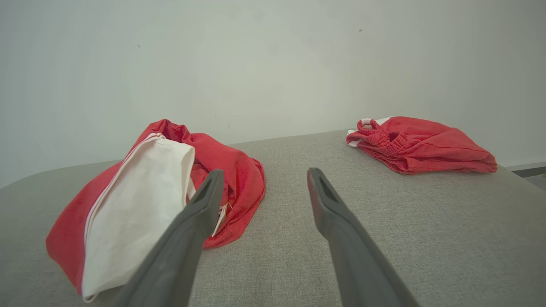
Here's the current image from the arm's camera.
<question>Let me know the depth of the surface at column 388, row 226. In centimetres, please.</question>
<answer>22.2</answer>
<question>Give the depth of the surface at column 410, row 252 relative to the camera. In centimetres, please.</question>
<answer>19.5</answer>
<question>Distance of the surface at column 85, row 286 from the lens (centimetres)?</question>
<answer>16.5</answer>
<question>For the log: distance between the surface at column 254, row 94 and the surface at column 129, row 225 (centimetres)?</question>
<answer>48.7</answer>
<question>depth from camera for the surface at column 478, row 271
In centimetres, please.</question>
<answer>17.1</answer>
